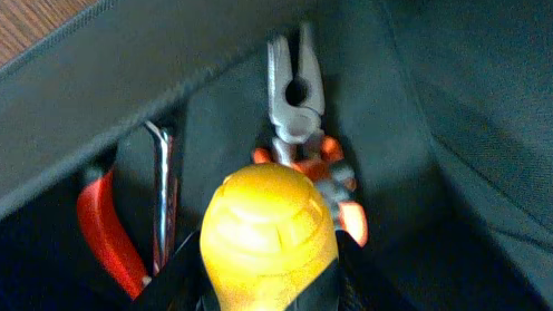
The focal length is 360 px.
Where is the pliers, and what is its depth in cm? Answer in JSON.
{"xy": [307, 149], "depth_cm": 14.3}
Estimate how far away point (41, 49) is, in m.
0.110
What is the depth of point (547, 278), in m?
0.138
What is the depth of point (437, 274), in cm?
19.6
